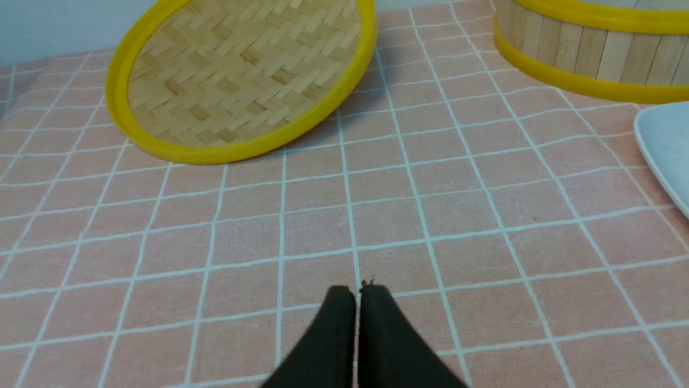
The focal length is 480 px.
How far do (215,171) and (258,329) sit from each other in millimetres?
152

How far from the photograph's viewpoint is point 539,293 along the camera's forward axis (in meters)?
0.262

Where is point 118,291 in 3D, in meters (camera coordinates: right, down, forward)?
(-0.139, 0.056, 0.298)

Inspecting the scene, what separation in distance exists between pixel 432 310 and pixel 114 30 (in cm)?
50.5

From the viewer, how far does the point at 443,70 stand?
0.438m

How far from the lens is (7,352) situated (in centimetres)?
27.3

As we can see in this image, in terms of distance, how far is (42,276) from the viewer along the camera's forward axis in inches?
12.36

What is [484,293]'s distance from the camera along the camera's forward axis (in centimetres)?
26.6

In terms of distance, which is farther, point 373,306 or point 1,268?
point 1,268

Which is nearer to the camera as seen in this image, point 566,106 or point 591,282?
point 591,282

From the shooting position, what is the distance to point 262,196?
34.5 cm

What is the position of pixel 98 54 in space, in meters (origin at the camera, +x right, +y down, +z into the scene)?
(-0.281, -0.165, 0.553)

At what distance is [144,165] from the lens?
1.291 feet

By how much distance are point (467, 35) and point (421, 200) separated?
23.7 centimetres

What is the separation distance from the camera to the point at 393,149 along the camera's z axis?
0.366 m

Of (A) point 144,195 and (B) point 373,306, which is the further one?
(A) point 144,195

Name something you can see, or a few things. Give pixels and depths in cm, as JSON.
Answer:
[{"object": "lid", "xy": [236, 81], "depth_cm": 42.0}, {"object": "plate", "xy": [664, 145], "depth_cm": 32.3}]

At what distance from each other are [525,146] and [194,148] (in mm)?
251
